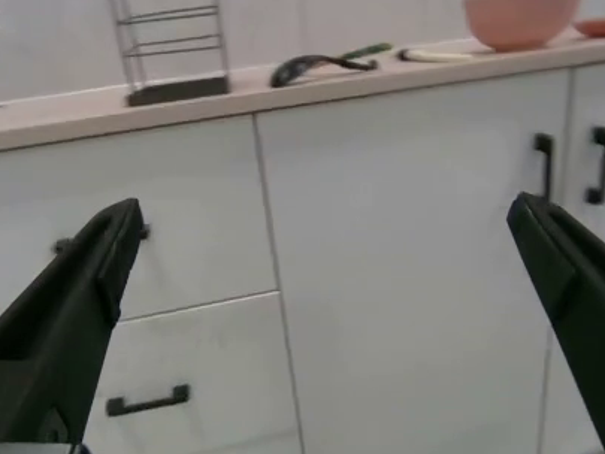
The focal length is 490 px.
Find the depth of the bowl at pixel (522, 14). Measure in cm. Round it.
Around 62 centimeters.
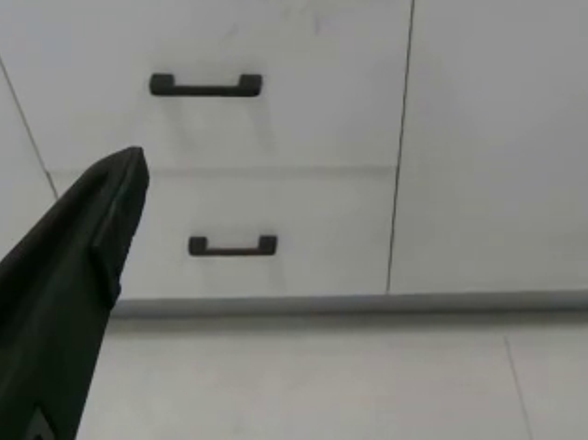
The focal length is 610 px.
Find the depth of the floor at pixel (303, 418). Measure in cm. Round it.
Around 78 centimeters.
